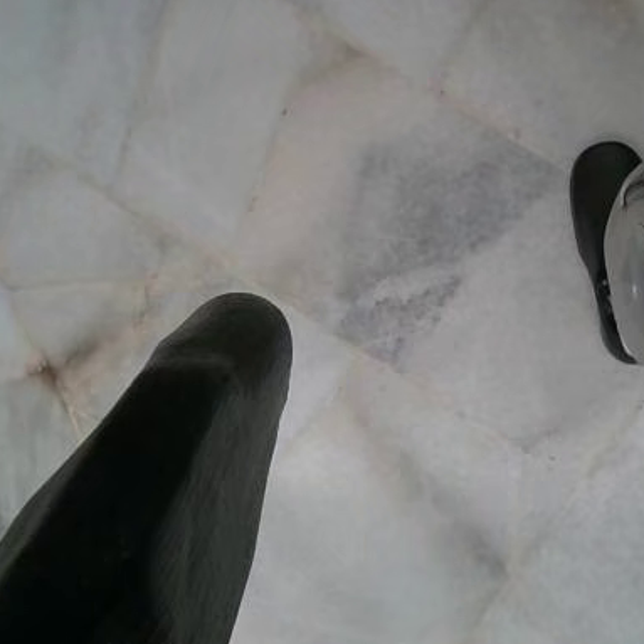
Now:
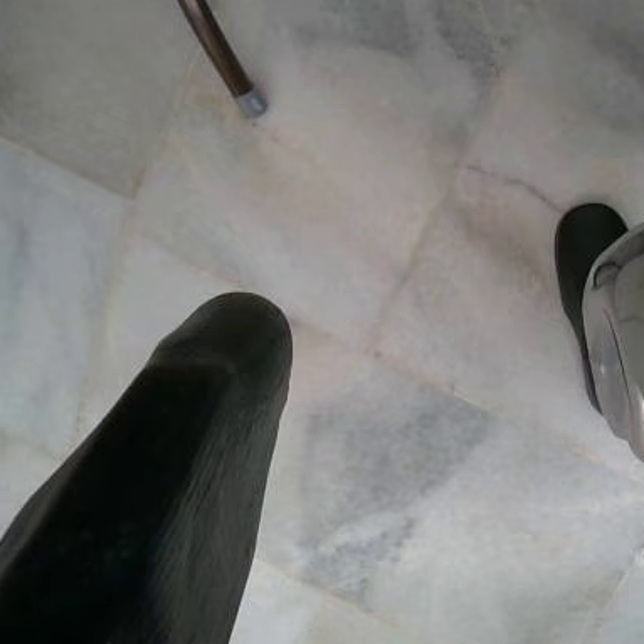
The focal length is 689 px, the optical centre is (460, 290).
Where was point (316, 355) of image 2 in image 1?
[377, 91]
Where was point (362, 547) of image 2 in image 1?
[403, 303]
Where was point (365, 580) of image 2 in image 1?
[402, 340]
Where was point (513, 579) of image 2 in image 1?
[557, 350]
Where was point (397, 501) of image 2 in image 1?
[445, 257]
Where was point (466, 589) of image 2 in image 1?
[506, 357]
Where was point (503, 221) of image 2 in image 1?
out of view
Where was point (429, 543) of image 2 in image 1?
[473, 305]
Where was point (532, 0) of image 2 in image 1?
out of view
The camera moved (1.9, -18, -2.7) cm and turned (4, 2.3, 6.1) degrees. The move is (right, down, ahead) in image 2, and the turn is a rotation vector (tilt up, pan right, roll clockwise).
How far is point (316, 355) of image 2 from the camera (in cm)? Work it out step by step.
Same point in image 1: (377, 91)
Lens distortion: small
With the camera's turn undone = (377, 91) rotated by (-4, -2.3, -6.1) degrees = (333, 152)
Shift in y = 152 − 355 = -203 px
Pixels from centre = 152 − 290 = -138 px
Depth = (focal length × move down − pixels from centre × move ahead) ÷ shift = (689 × (-18) − (-138) × (-2.7)) ÷ (-203) = (-12402 − 372.6) ÷ (-203) = -12774.6 ÷ (-203) = 62.9 cm
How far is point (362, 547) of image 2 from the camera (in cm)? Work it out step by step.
Same point in image 1: (403, 303)
Lens distortion: small
With the camera's turn undone = (403, 303) rotated by (-4, -2.3, -6.1) degrees = (379, 359)
Shift in y = 359 − 547 = -188 px
Pixels from centre = 359 − 290 = 69 px
Depth = (focal length × move down − pixels from centre × move ahead) ÷ shift = (689 × (-18) − 69 × (-2.7)) ÷ (-188) = (-12402 − (-186.3)) ÷ (-188) = -12215.7 ÷ (-188) = 65.0 cm
